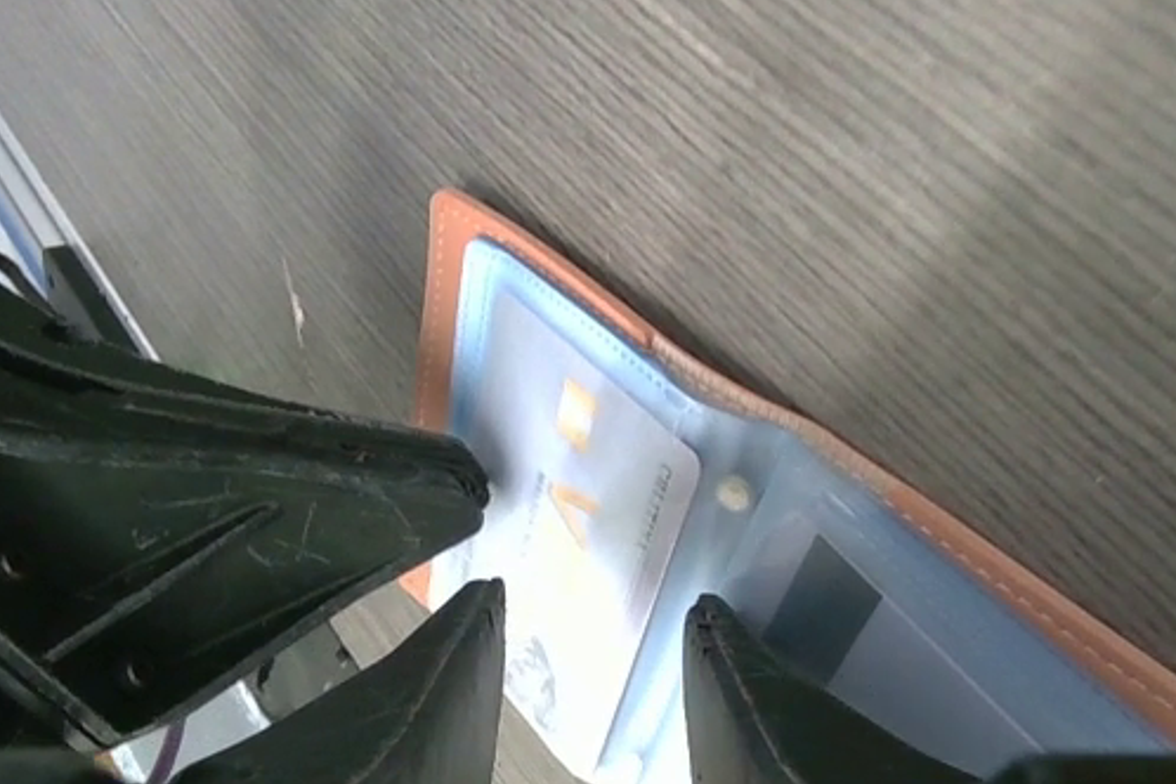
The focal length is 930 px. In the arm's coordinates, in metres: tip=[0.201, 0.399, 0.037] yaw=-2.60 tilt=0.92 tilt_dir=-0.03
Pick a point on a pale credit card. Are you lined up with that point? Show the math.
Pale credit card: pixel (591, 478)
Spot straight below the gripper: (656, 576)
Error right in the image ≈ -0.016 m
Error up in the image ≈ 0.014 m
Image right, in the arm's axes = (cos(yaw), sin(yaw)) = (cos(-2.60), sin(-2.60)) = (-0.857, -0.516)
Image up, in the arm's axes = (-sin(yaw), cos(yaw)) = (0.516, -0.857)
Move = error right * image right + error up * image up = -0.016 * (-0.857, -0.516) + 0.014 * (0.516, -0.857) = (0.021, -0.004) m
Goal = tip + move = (0.201, 0.399) + (0.021, -0.004) = (0.222, 0.395) m
Distance to move = sqrt(0.021^2 + (-0.004)^2) = 0.021 m
Lined up (within 0.02 m)? 0.021 >= 0.02, so no
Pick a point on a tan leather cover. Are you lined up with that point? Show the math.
Tan leather cover: pixel (1141, 683)
Spot straight below the gripper: (656, 576)
Error right in the image ≈ 0.073 m
Error up in the image ≈ 0.015 m (measured in the arm's xy plane; from this camera angle, the point appears below the landing spot)
Image right, in the arm's axes = (cos(yaw), sin(yaw)) = (cos(-2.60), sin(-2.60)) = (-0.857, -0.516)
Image up, in the arm's axes = (-sin(yaw), cos(yaw)) = (0.516, -0.857)
Move = error right * image right + error up * image up = 0.073 * (-0.857, -0.516) + 0.015 * (0.516, -0.857) = (-0.055, -0.051) m
Goal = tip + move = (0.201, 0.399) + (-0.055, -0.051) = (0.146, 0.348) m
Distance to move = sqrt((-0.055)^2 + (-0.051)^2) = 0.075 m
Lined up (within 0.02 m)? 0.075 >= 0.02, so no
